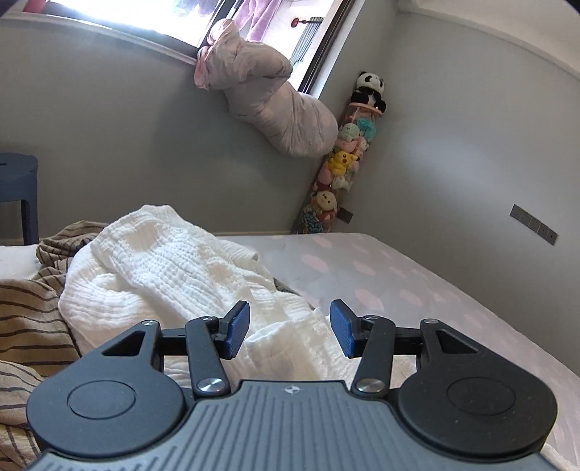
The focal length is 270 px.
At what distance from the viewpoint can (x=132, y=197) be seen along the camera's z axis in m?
1.053

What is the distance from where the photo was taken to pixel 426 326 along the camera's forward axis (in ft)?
0.292

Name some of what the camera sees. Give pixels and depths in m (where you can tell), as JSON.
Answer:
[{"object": "blue stool", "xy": [16, 178]}, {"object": "brown striped garment", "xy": [29, 312]}, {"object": "pink duvet", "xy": [276, 109], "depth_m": 1.237}]

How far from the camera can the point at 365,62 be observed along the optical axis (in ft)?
5.672

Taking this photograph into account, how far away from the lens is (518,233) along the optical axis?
1330 millimetres

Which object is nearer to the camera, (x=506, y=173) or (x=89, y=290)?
(x=89, y=290)

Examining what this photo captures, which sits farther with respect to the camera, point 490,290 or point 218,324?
point 490,290

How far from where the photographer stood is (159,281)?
187mm

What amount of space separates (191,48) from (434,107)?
1675 mm

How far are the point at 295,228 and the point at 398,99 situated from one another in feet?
4.399

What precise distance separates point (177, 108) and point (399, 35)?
198.5 cm

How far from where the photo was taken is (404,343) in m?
0.089

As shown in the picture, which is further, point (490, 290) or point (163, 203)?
point (490, 290)

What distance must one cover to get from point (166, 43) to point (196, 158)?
22.96 inches

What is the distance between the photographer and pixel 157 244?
0.773 ft

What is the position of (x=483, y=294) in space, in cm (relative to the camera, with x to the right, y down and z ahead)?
(131.3, 38.6, 146.1)

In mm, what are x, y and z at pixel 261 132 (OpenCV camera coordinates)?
(-170, -587, 1411)

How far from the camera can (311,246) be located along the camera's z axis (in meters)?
0.693
